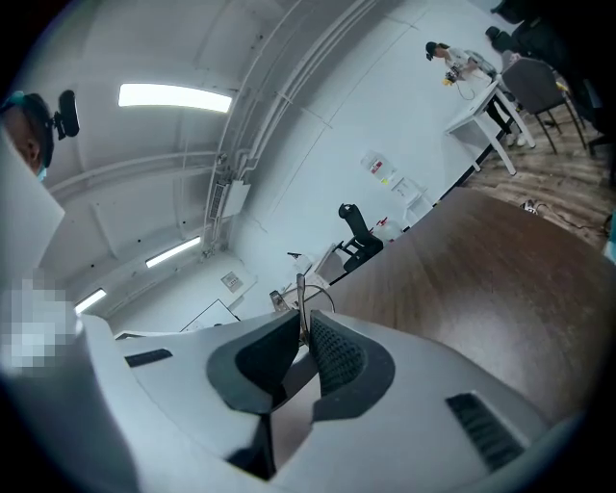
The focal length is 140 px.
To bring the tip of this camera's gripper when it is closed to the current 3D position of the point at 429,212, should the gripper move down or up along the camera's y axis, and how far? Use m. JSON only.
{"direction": "up", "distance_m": 0.171}

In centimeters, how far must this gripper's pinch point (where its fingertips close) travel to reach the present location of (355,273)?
64.9

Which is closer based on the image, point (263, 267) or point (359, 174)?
point (359, 174)

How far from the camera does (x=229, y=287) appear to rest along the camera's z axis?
383.1 cm

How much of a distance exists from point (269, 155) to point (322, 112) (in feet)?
4.146

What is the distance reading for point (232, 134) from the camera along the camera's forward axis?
2164 mm

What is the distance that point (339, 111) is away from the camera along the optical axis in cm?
172.6

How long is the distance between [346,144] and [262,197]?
1.974m

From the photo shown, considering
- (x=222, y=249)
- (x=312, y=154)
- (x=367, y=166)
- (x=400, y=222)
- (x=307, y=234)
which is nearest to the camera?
(x=367, y=166)

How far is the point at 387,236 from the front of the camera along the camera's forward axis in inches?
72.58

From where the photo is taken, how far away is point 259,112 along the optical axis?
197.8 cm

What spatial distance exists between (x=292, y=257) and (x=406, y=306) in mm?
3063

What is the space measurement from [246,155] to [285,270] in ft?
8.618

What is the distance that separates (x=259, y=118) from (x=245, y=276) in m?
4.026

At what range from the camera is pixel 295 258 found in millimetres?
3236

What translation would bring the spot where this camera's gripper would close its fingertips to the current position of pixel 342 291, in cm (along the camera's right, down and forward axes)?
(18.6, 18.3, 55.8)

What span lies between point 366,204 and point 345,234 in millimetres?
627

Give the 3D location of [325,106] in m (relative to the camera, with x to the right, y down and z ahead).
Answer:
(0.330, -2.103, 1.770)

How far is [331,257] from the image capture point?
7.974ft

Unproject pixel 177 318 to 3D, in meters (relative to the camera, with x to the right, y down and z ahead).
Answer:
(-3.223, 1.942, 2.752)

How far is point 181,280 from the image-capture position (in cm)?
324.6

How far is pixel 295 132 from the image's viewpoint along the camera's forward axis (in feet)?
7.050

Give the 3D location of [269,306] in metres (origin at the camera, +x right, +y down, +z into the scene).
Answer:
(-1.038, 1.949, 4.113)

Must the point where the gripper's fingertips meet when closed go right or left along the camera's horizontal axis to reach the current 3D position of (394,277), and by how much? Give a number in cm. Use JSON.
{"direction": "right", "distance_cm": 28.9}

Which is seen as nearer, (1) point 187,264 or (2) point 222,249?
(1) point 187,264

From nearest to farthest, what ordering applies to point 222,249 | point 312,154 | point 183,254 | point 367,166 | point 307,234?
1. point 367,166
2. point 312,154
3. point 307,234
4. point 183,254
5. point 222,249
